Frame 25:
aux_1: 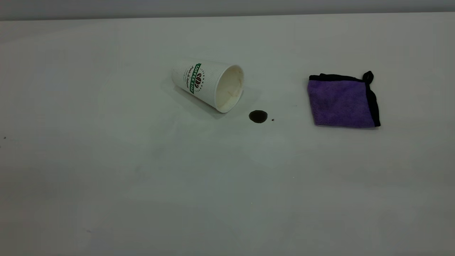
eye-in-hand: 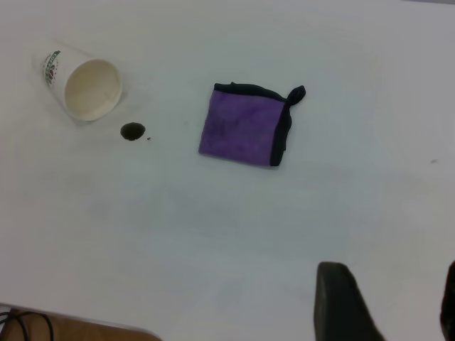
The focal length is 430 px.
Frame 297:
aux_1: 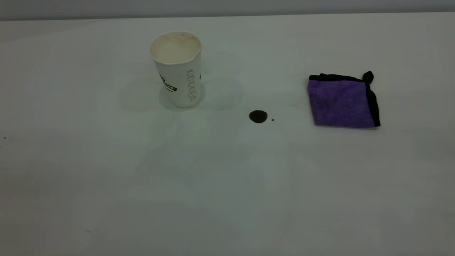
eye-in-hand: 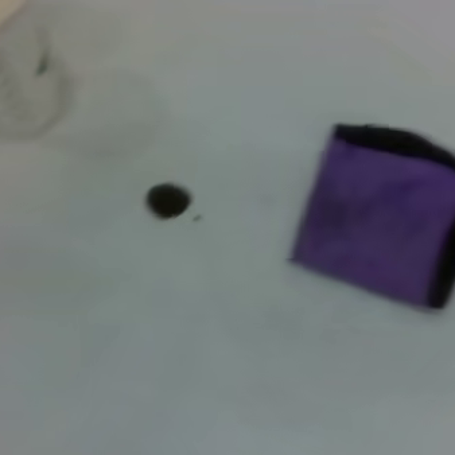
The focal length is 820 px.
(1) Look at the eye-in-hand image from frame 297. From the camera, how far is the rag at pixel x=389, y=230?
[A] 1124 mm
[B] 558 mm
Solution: B
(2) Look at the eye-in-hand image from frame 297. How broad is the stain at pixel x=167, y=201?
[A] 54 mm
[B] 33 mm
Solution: B
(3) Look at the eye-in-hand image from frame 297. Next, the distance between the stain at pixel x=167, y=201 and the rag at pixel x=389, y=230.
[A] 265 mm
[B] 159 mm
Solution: B
